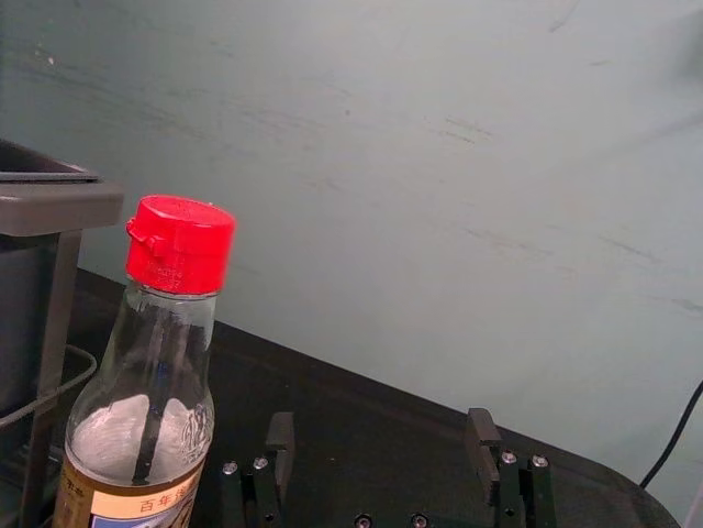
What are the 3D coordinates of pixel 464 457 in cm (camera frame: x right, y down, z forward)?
(9.3, 15.8, 35.4)

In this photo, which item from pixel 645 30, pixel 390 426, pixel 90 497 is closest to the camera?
pixel 90 497

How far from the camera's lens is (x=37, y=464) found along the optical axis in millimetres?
175

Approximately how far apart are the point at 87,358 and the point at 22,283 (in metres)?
0.064

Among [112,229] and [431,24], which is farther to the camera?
[112,229]

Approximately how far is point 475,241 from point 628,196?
22.8 centimetres

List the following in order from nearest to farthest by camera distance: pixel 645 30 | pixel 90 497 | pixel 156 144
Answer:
pixel 90 497
pixel 645 30
pixel 156 144

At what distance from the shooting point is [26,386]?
16.0 cm

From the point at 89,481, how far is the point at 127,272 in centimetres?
6.7

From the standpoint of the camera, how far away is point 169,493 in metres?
0.140

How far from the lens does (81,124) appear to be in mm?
729

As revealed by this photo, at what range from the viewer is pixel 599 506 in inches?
13.70

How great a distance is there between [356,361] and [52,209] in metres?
0.660

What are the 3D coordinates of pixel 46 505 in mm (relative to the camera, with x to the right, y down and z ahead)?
(-138, 109, 195)

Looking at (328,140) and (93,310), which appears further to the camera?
(328,140)

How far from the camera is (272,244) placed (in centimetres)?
73.0

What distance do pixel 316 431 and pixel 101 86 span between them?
2.258 feet

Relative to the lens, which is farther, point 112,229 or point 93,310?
point 112,229

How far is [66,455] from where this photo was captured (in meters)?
0.139

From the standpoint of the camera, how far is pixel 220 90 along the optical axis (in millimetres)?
684

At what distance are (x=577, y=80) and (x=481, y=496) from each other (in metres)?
0.564

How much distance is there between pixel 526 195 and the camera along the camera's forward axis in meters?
0.652

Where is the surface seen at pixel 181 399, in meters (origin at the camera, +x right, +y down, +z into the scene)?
(-0.054, 0.043, 0.137)
